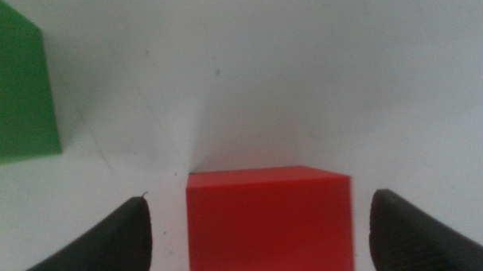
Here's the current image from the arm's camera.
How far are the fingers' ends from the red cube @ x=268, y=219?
12 millimeters
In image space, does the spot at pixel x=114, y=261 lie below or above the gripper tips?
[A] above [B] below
B
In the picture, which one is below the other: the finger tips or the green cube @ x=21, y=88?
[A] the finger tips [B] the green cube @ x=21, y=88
A
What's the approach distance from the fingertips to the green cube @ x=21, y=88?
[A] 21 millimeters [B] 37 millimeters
A
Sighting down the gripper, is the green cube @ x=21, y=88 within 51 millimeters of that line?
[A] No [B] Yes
A
